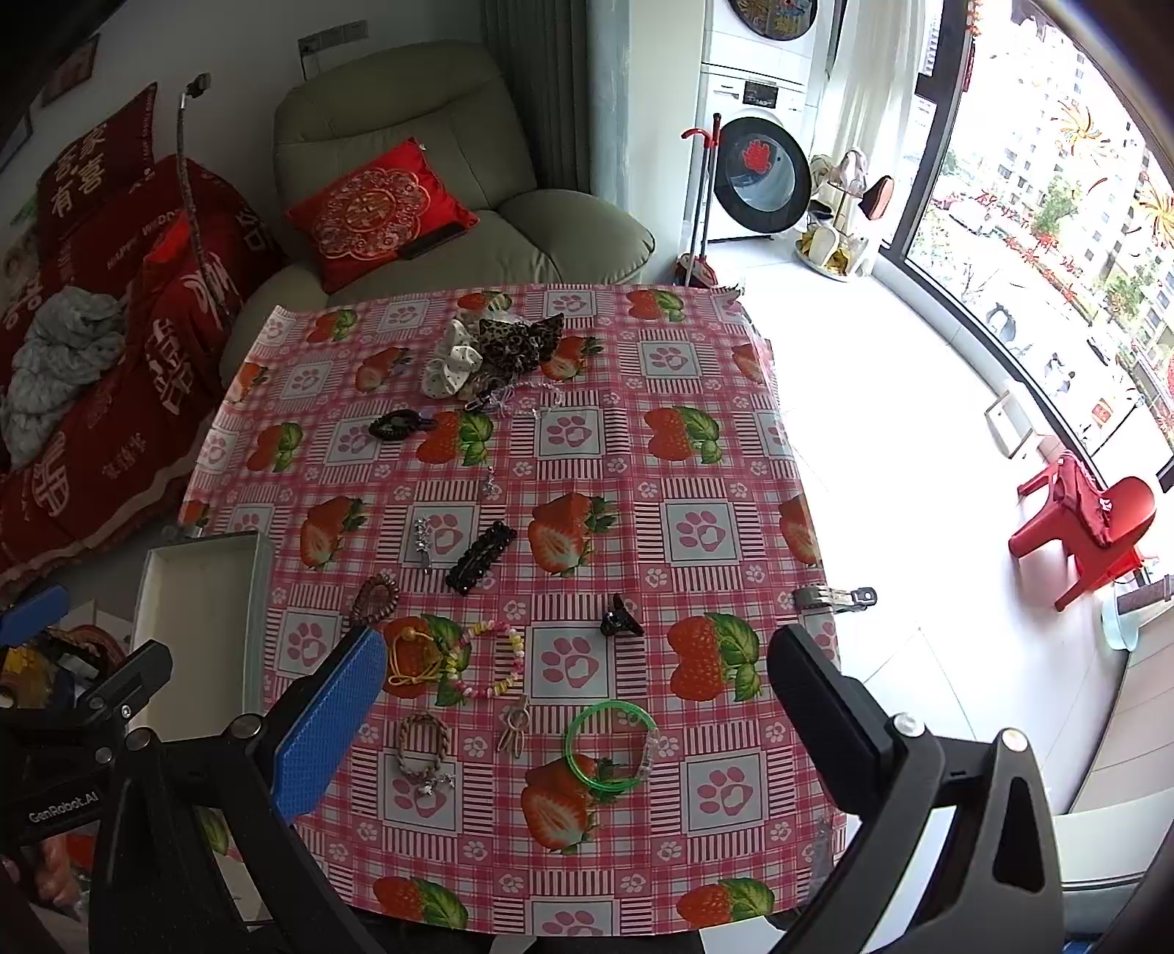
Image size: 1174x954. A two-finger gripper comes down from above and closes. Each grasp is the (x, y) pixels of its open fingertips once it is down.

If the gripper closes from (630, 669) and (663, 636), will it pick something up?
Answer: No

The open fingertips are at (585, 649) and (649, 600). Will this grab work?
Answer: Yes

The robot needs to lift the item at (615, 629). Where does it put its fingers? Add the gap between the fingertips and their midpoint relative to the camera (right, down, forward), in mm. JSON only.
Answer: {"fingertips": [[594, 638], [638, 609]], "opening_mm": 47, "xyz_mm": [36, 105, 378]}

